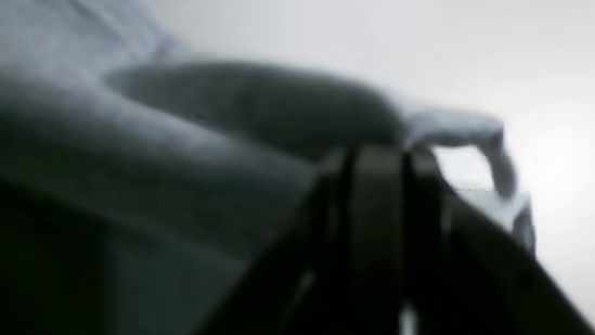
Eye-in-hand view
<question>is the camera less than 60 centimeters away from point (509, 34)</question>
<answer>yes</answer>
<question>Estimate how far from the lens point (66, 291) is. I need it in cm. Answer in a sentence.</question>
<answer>The image puts point (66, 291) at a depth of 16.5 centimeters.</answer>
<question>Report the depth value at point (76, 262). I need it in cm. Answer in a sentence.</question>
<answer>The range from the camera to point (76, 262) is 16.6 centimeters.</answer>
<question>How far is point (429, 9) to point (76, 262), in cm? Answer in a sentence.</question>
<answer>Point (76, 262) lies at a distance from point (429, 9) of about 19.2 centimeters.</answer>
